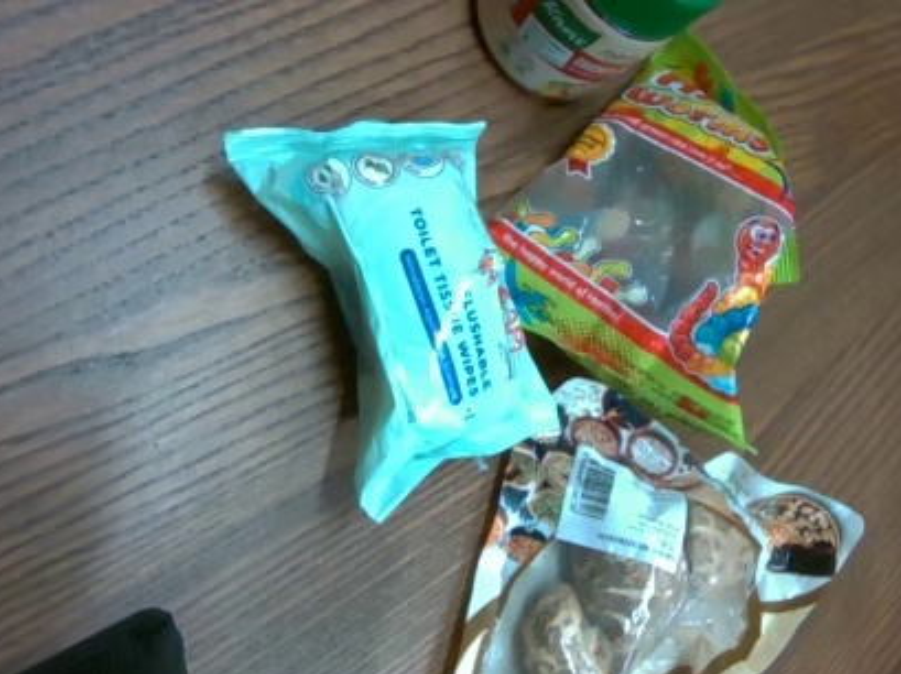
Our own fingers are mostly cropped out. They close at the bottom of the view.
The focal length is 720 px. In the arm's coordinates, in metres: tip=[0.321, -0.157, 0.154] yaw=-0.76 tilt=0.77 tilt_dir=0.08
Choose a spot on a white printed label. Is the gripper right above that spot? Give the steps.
White printed label: at (624, 516)
Where the gripper would land: (271, 534)
Gap right in the picture: about 0.121 m
Gap up in the picture: about 0.005 m
Picture right, in the arm's axes = (cos(yaw), sin(yaw)) = (cos(-0.76), sin(-0.76)) = (0.725, -0.689)
Picture up, in the arm's axes = (-sin(yaw), cos(yaw)) = (0.689, 0.725)
Move = gap right * picture right + gap up * picture up = 0.121 * (0.725, -0.689) + 0.005 * (0.689, 0.725) = (0.091, -0.080) m
Goal = tip + move = (0.321, -0.157) + (0.091, -0.080) = (0.412, -0.237) m
Length of the move = sqrt(0.091^2 + (-0.080)^2) = 0.121 m
Lined up (within 0.02 m)? 0.121 >= 0.02, so no
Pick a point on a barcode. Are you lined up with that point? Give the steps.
Barcode: at (595, 483)
Where the gripper would land: (271, 534)
Gap right in the picture: about 0.114 m
Gap up in the picture: about 0.017 m
Picture right, in the arm's axes = (cos(yaw), sin(yaw)) = (cos(-0.76), sin(-0.76)) = (0.725, -0.689)
Picture up, in the arm's axes = (-sin(yaw), cos(yaw)) = (0.689, 0.725)
Move = gap right * picture right + gap up * picture up = 0.114 * (0.725, -0.689) + 0.017 * (0.689, 0.725) = (0.094, -0.066) m
Goal = tip + move = (0.321, -0.157) + (0.094, -0.066) = (0.415, -0.223) m
Length of the move = sqrt(0.094^2 + (-0.066)^2) = 0.115 m
Lined up (within 0.02 m)? 0.115 >= 0.02, so no
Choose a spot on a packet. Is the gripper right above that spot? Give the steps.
Packet: at (364, 186)
Where the gripper would land: (271, 534)
Gap right in the picture: about 0.014 m
Gap up in the picture: about 0.107 m
Picture right, in the arm's axes = (cos(yaw), sin(yaw)) = (cos(-0.76), sin(-0.76)) = (0.725, -0.689)
Picture up, in the arm's axes = (-sin(yaw), cos(yaw)) = (0.689, 0.725)
Move = gap right * picture right + gap up * picture up = 0.014 * (0.725, -0.689) + 0.107 * (0.689, 0.725) = (0.084, 0.068) m
Goal = tip + move = (0.321, -0.157) + (0.084, 0.068) = (0.405, -0.089) m
Length of the move = sqrt(0.084^2 + 0.068^2) = 0.108 m
Lined up (within 0.02 m)? 0.108 >= 0.02, so no
